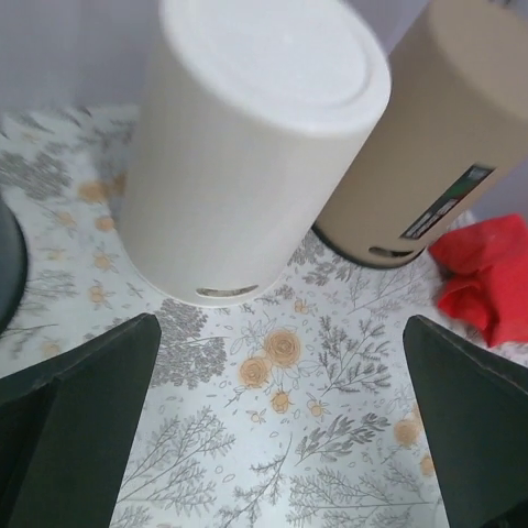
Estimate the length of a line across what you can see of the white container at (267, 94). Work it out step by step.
Physical span ~ 15.1 cm
Edge pixels: (138, 128), (347, 167)
Span in the image = sqrt((347 - 138)**2 + (167 - 128)**2) = 213 px
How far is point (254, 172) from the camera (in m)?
0.270
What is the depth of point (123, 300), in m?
0.408
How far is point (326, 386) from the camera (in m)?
0.444
